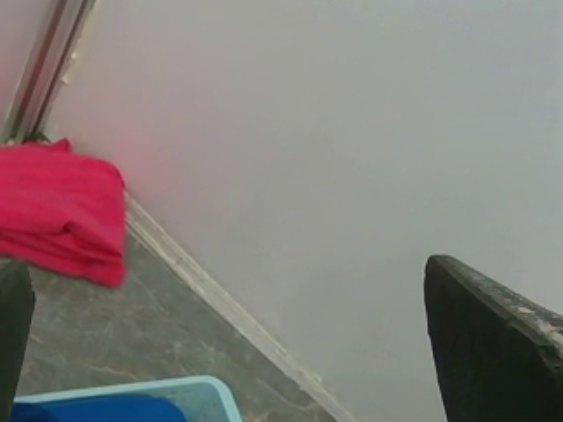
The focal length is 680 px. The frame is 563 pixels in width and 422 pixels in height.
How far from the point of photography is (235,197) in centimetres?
66.8

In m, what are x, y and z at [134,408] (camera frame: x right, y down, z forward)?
(-0.111, 0.149, 0.510)

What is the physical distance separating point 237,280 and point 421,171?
9.30 inches

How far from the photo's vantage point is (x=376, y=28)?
1.772 ft

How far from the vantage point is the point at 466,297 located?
12.5cm

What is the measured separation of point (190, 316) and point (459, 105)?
0.334 metres

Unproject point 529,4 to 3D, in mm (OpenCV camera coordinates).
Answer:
(174, -146, 483)

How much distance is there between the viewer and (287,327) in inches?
27.32

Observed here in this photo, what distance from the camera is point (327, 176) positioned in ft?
2.003

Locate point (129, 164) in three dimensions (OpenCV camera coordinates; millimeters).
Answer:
(-164, -51, 721)

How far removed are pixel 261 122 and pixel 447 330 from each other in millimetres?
502

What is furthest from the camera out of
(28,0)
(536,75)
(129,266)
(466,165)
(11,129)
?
(11,129)

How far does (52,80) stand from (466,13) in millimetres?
436

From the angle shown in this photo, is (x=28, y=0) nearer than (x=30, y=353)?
No

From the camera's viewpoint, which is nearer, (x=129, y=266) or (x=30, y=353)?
(x=30, y=353)

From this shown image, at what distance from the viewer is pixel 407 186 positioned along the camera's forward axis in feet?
1.894

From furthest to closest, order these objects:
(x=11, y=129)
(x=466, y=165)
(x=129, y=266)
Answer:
(x=11, y=129) > (x=129, y=266) > (x=466, y=165)

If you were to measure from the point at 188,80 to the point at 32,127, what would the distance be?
0.722 ft

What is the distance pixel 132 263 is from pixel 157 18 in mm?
246

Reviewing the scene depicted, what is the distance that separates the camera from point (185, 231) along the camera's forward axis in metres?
0.717

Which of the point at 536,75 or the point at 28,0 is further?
the point at 28,0

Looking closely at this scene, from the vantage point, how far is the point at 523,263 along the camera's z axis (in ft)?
1.819

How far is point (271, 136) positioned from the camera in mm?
623
